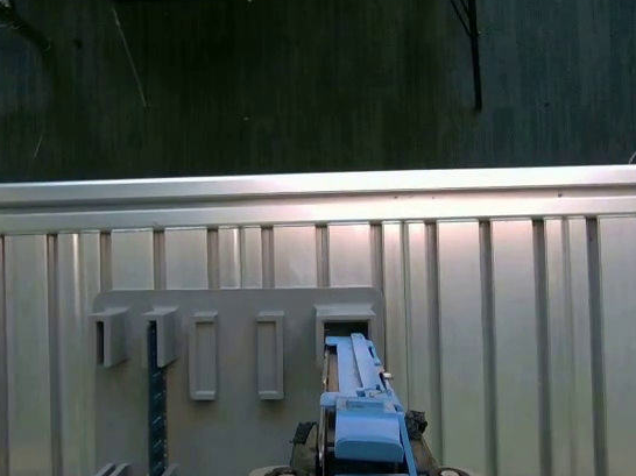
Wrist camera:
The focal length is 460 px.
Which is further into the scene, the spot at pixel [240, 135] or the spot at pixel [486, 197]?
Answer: The spot at pixel [240, 135]
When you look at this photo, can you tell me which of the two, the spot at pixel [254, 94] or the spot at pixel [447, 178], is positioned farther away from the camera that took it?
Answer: The spot at pixel [254, 94]
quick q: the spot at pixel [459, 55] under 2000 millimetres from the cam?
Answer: Yes
